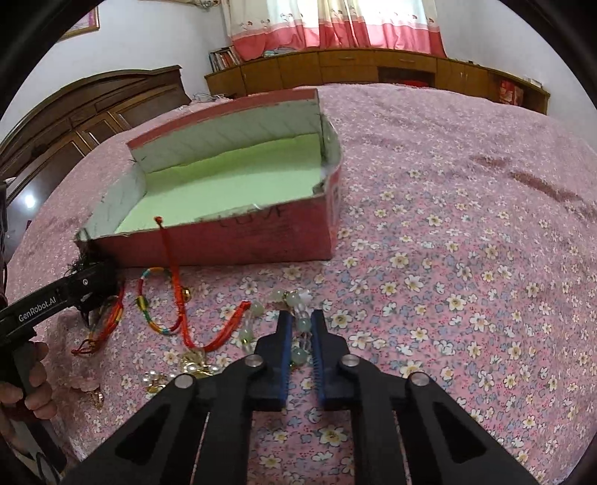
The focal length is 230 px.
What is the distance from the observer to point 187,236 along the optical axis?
13.8cm

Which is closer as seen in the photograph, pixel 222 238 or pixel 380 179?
pixel 222 238

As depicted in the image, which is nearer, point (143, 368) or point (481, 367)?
point (481, 367)

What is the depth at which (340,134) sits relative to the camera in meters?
0.29

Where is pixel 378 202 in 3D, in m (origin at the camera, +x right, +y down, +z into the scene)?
(0.064, -0.047, 0.174)

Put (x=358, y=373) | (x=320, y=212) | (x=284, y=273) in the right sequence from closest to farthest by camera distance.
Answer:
(x=358, y=373) → (x=320, y=212) → (x=284, y=273)

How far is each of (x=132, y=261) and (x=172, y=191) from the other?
131 mm

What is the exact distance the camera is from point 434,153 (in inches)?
8.08

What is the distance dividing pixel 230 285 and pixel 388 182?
0.16 metres

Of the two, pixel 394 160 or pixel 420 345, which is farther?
pixel 394 160

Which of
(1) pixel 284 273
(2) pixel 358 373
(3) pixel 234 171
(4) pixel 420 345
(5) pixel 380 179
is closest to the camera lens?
(2) pixel 358 373

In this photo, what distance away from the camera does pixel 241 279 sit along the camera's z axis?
14.9 centimetres

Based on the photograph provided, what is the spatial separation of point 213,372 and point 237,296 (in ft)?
0.17

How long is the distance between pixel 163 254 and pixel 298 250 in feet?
0.35

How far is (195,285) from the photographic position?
0.15 m

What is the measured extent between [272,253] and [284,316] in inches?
2.05

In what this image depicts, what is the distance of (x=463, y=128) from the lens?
10.09 inches

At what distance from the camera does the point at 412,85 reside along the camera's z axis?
1514 millimetres

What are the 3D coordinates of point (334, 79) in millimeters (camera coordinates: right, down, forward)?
(326, -1657, 1609)

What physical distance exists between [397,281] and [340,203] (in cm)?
8.4

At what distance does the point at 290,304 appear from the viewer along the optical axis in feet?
0.42

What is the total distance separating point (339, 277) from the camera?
0.14m

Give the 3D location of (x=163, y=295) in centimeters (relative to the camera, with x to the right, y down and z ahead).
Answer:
(-10.3, 2.8, 15.2)
